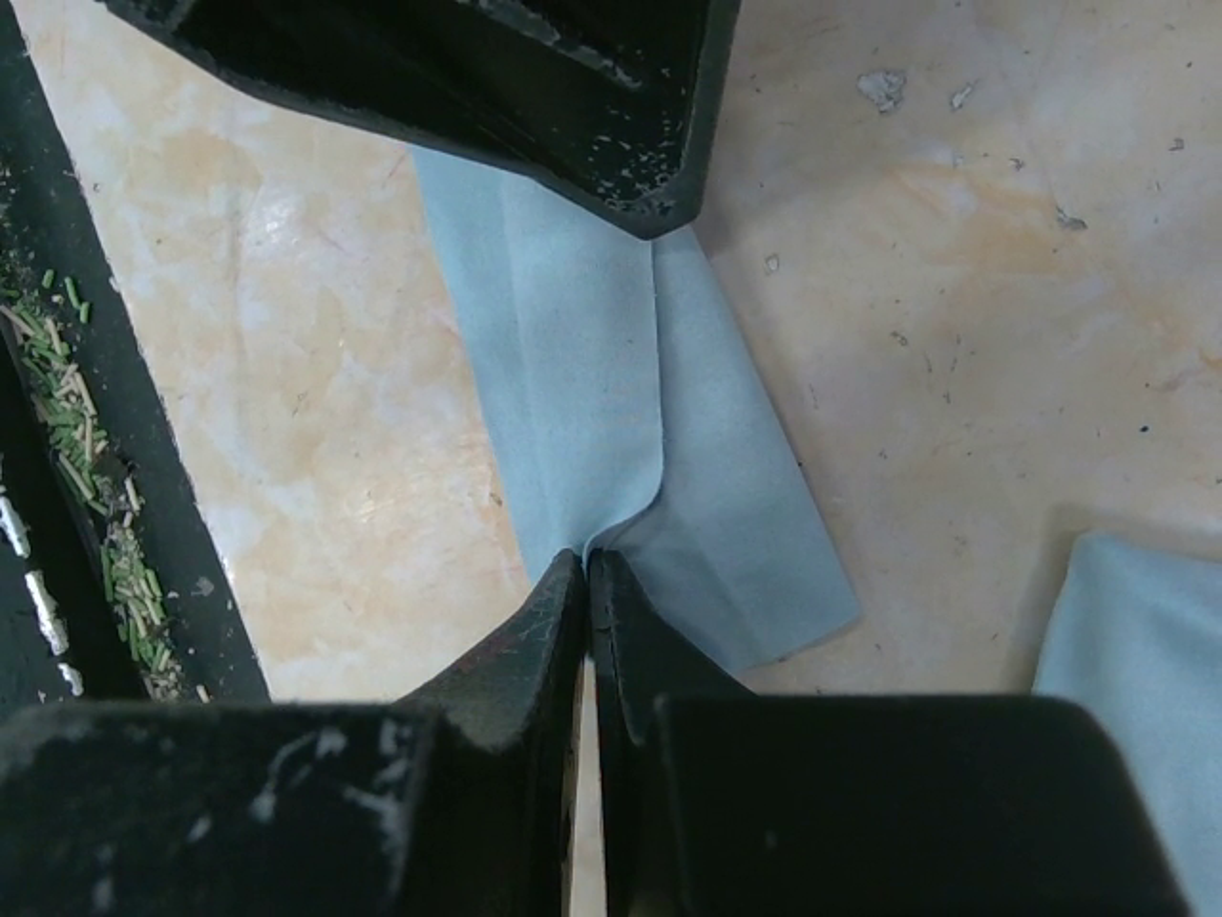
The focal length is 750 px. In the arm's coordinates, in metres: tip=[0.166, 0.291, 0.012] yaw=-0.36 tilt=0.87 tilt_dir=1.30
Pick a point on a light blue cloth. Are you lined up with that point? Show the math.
Light blue cloth: pixel (638, 438)
Where the gripper would land if lowered vertically: (594, 563)
Error right in the picture ≈ 0.009 m
Error up in the picture ≈ 0.025 m
Picture right, in the arm's axes = (cos(yaw), sin(yaw)) = (cos(-0.36), sin(-0.36)) = (0.936, -0.352)
Picture up, in the arm's axes = (-sin(yaw), cos(yaw)) = (0.352, 0.936)
Move = error right × picture right + error up × picture up = 0.009 × (0.936, -0.352) + 0.025 × (0.352, 0.936) = (0.017, 0.020) m
New position = tip + move = (0.166, 0.291) + (0.017, 0.020) = (0.183, 0.311) m
Length of the move = √(0.017² + 0.020²) = 0.026 m
Lined up (within 0.02 m)? 0.026 ≥ 0.02, so no
